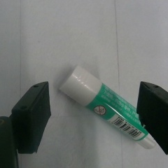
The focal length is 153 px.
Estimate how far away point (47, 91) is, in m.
0.095
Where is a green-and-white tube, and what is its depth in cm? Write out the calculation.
Position in the image: (108, 105)
Edge pixels: (104, 119), (120, 96)
Size in the image = √((120 - 104)² + (119 - 96)²) = 28 px
Real size ≈ 2.3 cm
Distance = focal length · real size / size in the image = 153 · 2.3 / 28 = 12.6 cm
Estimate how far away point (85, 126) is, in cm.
14.1
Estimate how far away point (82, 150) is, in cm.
13.9
